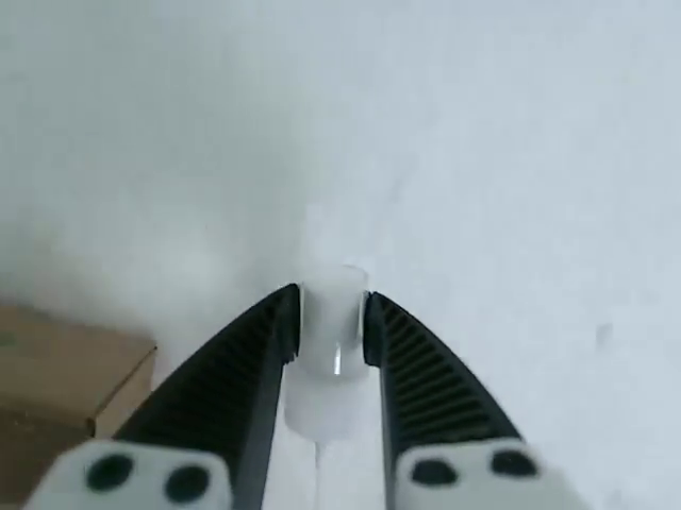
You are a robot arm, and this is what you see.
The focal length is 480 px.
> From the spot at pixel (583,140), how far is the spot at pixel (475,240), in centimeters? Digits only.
4.7
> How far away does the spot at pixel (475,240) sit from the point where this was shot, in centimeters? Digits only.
16.6
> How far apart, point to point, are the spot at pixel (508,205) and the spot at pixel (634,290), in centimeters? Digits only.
5.5
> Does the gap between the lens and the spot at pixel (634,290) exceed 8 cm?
Yes.
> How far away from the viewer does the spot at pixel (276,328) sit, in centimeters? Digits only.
12.2
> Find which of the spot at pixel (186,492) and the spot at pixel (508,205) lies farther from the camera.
spot at pixel (508,205)
